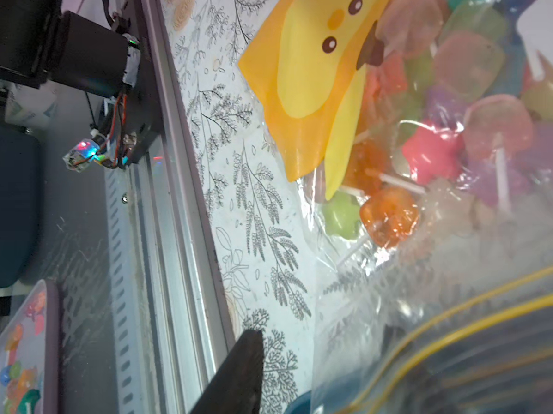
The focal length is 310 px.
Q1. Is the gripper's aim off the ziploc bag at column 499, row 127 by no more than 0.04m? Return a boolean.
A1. false

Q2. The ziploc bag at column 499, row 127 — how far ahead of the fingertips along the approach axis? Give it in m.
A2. 0.05

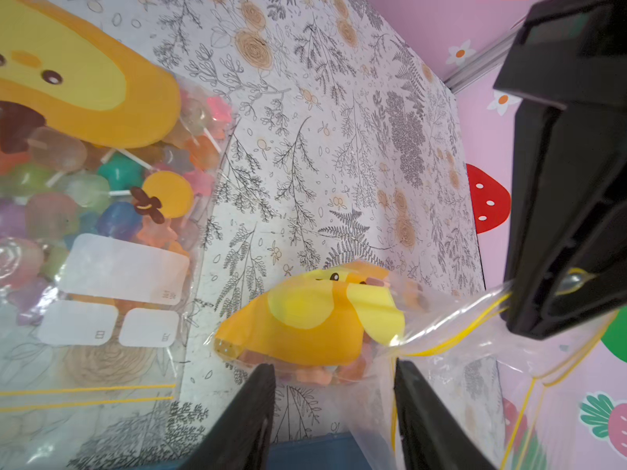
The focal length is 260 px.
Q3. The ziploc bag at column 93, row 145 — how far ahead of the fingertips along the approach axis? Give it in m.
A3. 0.08

